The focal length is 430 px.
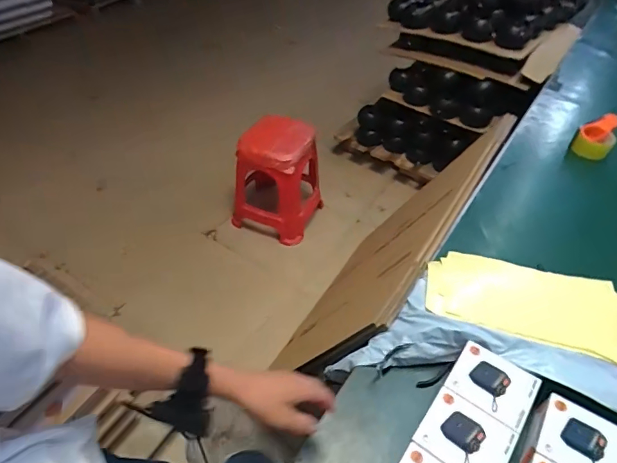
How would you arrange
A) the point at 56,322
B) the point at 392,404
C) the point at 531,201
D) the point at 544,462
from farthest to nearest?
the point at 531,201 > the point at 392,404 > the point at 544,462 > the point at 56,322

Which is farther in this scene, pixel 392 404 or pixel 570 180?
pixel 570 180

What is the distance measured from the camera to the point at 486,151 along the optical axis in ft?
3.637

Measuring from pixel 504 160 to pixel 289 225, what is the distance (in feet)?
2.923

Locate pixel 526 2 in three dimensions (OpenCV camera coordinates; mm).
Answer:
(755, -796, 1541)

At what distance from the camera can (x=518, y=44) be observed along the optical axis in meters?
1.585

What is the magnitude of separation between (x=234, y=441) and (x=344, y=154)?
141.8cm

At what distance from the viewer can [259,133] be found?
1574 mm

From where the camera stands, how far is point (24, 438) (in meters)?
0.419

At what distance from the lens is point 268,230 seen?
1812 millimetres

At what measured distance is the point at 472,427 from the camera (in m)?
0.600

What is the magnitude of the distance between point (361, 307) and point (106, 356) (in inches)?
34.76

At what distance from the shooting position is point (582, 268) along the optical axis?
91.3 centimetres

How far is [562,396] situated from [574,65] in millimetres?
1245

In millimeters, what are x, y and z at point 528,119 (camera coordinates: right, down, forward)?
(604, -308, 1219)

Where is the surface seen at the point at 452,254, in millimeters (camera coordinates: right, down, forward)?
(289, 47, 885)

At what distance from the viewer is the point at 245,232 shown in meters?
1.846

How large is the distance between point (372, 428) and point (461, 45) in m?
1.457

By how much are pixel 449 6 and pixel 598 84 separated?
63.2 cm

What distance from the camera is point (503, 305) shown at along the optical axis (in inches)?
32.36

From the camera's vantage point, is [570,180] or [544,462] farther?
[570,180]

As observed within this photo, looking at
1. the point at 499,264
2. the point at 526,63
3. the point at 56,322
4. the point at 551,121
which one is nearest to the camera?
the point at 56,322

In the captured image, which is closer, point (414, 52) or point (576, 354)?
point (576, 354)
